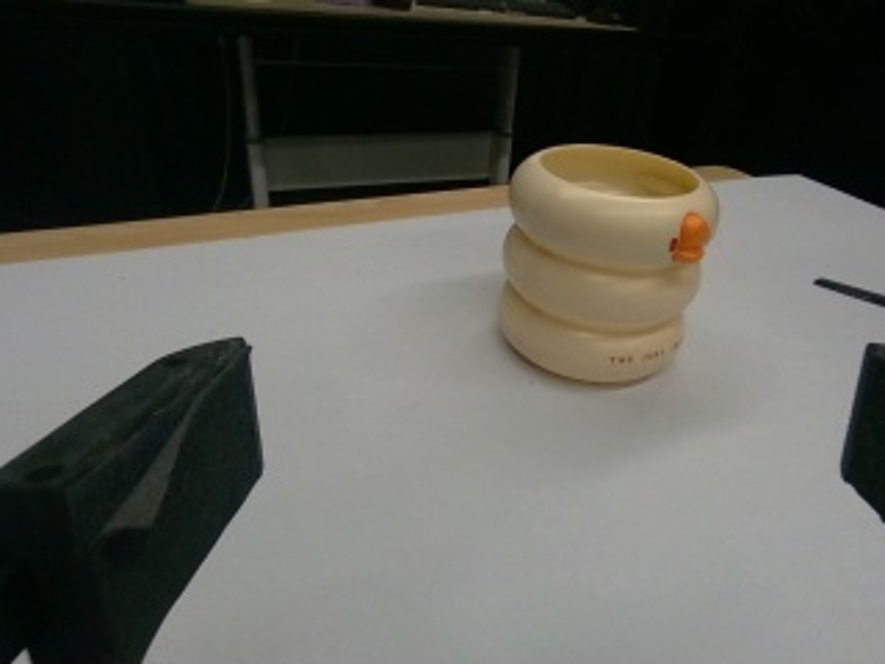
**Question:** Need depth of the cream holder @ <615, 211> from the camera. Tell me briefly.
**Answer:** Maybe 257 mm.

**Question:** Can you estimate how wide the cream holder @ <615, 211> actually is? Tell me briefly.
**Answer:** Looks like 95 mm.

